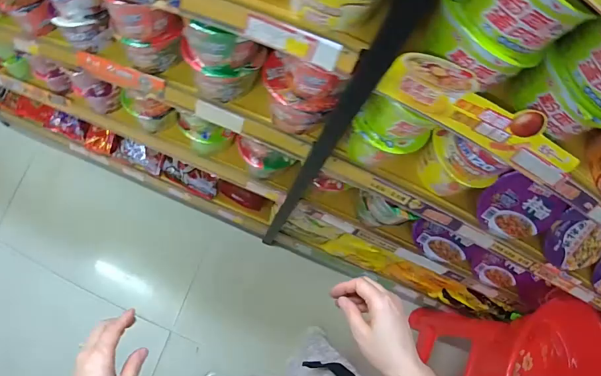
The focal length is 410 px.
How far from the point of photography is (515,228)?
2.449ft

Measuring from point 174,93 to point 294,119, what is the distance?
0.787 ft

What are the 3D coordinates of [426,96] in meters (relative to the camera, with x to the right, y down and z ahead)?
(0.161, -0.118, 0.495)

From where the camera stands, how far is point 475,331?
3.745 ft

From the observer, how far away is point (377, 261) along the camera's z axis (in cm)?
124.5

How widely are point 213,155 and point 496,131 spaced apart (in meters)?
0.679

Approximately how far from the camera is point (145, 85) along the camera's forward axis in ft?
2.378

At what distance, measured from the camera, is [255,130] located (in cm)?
75.1

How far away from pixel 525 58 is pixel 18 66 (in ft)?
3.741

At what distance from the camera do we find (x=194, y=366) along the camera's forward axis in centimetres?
122.5

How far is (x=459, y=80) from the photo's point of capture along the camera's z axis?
44.6 cm

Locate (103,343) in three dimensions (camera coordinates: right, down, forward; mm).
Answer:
(-205, 160, 365)

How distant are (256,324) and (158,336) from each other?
1.122 ft

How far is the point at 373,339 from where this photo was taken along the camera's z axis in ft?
1.356

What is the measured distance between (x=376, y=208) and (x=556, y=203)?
1.255ft

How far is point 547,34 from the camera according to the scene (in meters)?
0.335

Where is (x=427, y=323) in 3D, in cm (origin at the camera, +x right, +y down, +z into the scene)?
(46.0, 48.0, 135.7)
